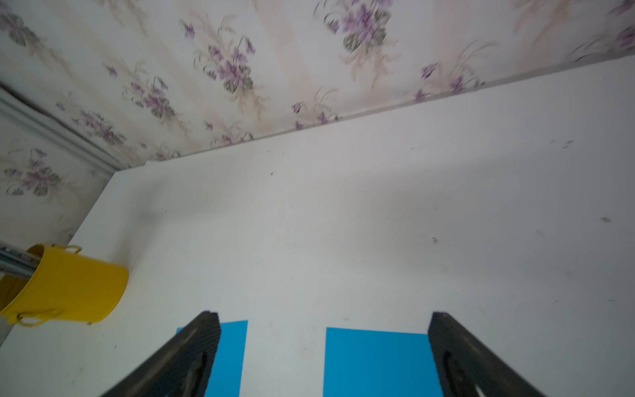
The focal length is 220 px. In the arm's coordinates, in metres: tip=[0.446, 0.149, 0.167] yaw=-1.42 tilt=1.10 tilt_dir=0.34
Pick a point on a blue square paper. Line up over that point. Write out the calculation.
Blue square paper: at (375, 363)
Going straight down, the gripper lands at: (378, 345)
Offset right in the picture ≈ -0.005 m
Offset up in the picture ≈ -0.013 m
Picture right, in the arm's axes = (cos(yaw), sin(yaw)) = (cos(-1.42), sin(-1.42)) = (0.150, -0.989)
Picture up, in the arm's axes = (-sin(yaw), cos(yaw)) = (0.989, 0.150)
Move = offset right * picture right + offset up * picture up = -0.005 * (0.150, -0.989) + (-0.013) * (0.989, 0.150) = (-0.014, 0.003) m
New position = tip + move = (0.446, 0.149) + (-0.014, 0.003) = (0.432, 0.152) m
Length of the move = sqrt((-0.014)^2 + 0.003^2) = 0.014 m
Lined up before moving (within 0.02 m)? 0.014 < 0.02, so yes
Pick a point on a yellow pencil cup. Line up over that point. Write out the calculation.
Yellow pencil cup: at (73, 288)
Going straight down, the gripper lands at: (378, 345)
Offset right in the picture ≈ -0.431 m
Offset up in the picture ≈ 0.068 m
Picture right, in the arm's axes = (cos(yaw), sin(yaw)) = (cos(-1.42), sin(-1.42)) = (0.150, -0.989)
Picture up, in the arm's axes = (-sin(yaw), cos(yaw)) = (0.989, 0.150)
Move = offset right * picture right + offset up * picture up = -0.431 * (0.150, -0.989) + 0.068 * (0.989, 0.150) = (0.003, 0.436) m
New position = tip + move = (0.446, 0.149) + (0.003, 0.436) = (0.449, 0.585) m
Length of the move = sqrt(0.003^2 + 0.436^2) = 0.436 m
Lined up before moving (within 0.02 m)? 0.436 >= 0.02, so no
